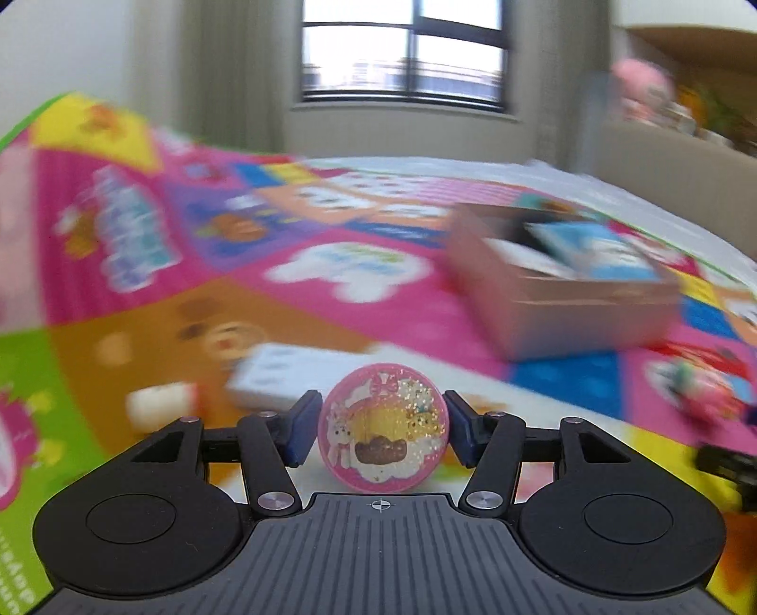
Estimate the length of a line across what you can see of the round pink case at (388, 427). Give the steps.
Physical size ≈ 4.7 cm
Endpoints: (319, 423), (448, 432)
Apparent size = √((448 − 319)² + (432 − 423)²) = 129 px
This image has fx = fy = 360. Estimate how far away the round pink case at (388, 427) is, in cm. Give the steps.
Depth = focal length × physical size ÷ apparent size = 360 × 4.7 ÷ 129 = 13.1 cm
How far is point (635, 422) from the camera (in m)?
0.185
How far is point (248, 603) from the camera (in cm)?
3.5
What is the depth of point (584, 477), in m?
0.062
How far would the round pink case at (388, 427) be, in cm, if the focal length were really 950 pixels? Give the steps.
Depth = focal length × physical size ÷ apparent size = 950 × 4.7 ÷ 129 = 34.6 cm
